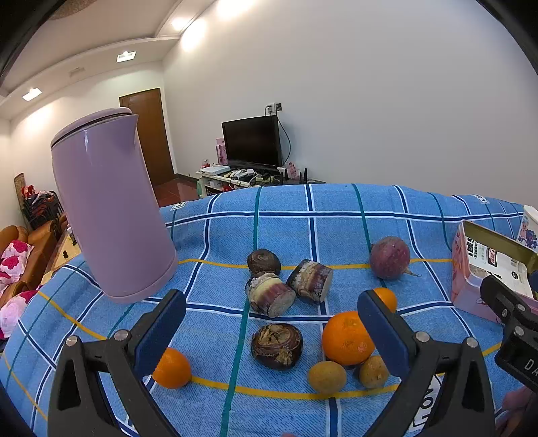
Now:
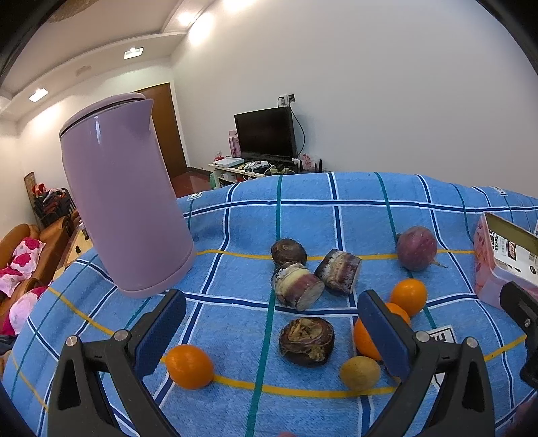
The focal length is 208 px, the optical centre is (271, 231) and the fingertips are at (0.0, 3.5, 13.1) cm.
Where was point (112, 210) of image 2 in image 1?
[100, 220]
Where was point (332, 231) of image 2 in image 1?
[307, 242]
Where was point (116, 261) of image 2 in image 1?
[104, 266]
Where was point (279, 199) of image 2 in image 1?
[257, 211]
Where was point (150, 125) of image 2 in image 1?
[135, 139]
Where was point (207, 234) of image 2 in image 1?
[189, 243]
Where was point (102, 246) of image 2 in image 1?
[90, 252]
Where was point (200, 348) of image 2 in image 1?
[179, 351]
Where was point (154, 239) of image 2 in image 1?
[138, 248]
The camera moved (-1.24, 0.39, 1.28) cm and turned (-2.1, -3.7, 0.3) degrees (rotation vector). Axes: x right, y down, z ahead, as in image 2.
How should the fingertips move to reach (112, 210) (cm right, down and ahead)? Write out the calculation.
In image 1: (100, 220)
Lens distortion: too large to triangulate
Depth by eye ~ 16.3 cm
Right of the camera ~ -15.9 cm
Down from the camera ~ -2.1 cm
From the fingertips = (right, down, depth) - fingertips = (-15.9, -2.1, 16.3) - (0.0, 3.5, 13.1) = (-15.9, -5.6, 3.2) cm
Would the fingertips close on that exact spot? no
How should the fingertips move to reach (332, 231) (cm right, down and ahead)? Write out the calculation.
In image 1: (307, 242)
Lens distortion: too large to triangulate
Depth by eye ~ 26.0 cm
Right of the camera ~ 7.9 cm
Down from the camera ~ 0.0 cm
From the fingertips = (right, down, depth) - fingertips = (7.9, 0.0, 26.0) - (0.0, 3.5, 13.1) = (7.9, -3.5, 12.9) cm
Would the fingertips close on that exact spot? no
